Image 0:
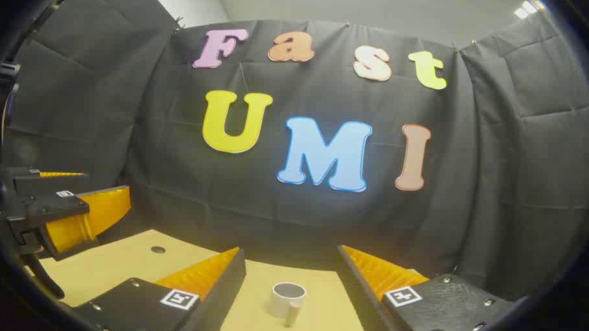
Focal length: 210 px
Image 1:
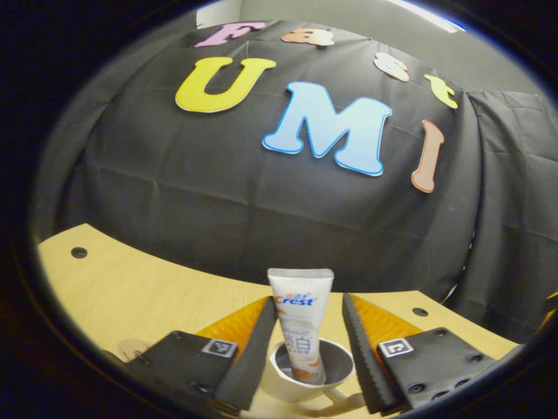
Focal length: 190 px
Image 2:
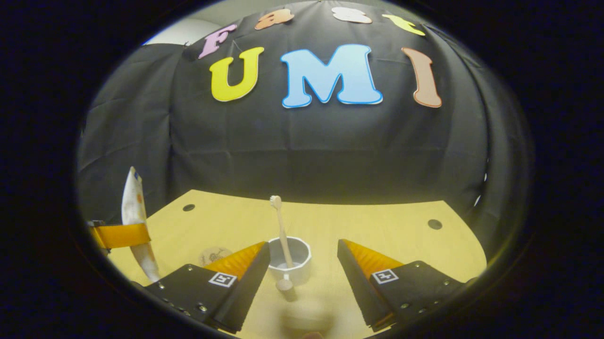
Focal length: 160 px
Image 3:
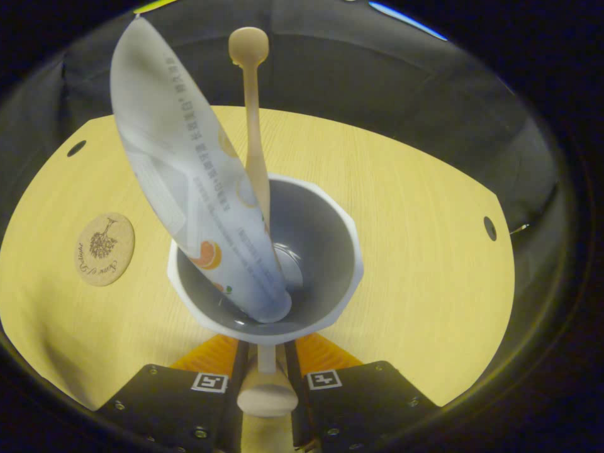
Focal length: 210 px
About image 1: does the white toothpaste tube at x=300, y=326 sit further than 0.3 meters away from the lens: no
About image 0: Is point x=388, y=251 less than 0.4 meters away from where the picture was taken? no
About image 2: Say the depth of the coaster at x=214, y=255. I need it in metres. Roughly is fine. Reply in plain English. The coaster at x=214, y=255 has a depth from the camera of 0.26 meters.
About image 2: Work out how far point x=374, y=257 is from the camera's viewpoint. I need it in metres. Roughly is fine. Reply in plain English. The image puts point x=374, y=257 at a depth of 0.10 meters.
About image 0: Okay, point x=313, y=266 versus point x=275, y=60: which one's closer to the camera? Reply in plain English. Between point x=275, y=60 and point x=313, y=266, the nearer to the camera turns out to be point x=313, y=266.
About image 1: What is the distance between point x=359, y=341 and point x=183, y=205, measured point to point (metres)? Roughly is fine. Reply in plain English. Point x=359, y=341 and point x=183, y=205 sit about 0.63 meters from each other.
